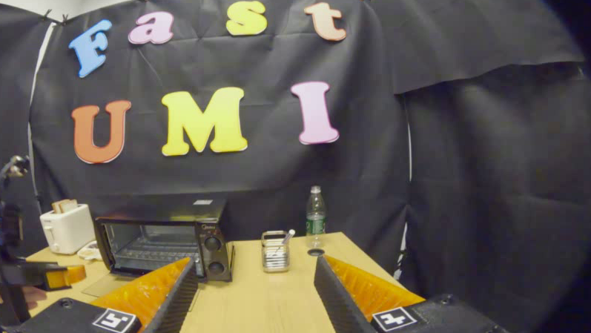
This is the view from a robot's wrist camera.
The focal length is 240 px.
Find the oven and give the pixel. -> (162, 241)
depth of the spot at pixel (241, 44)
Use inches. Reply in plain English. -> Depth: 36.9 inches.
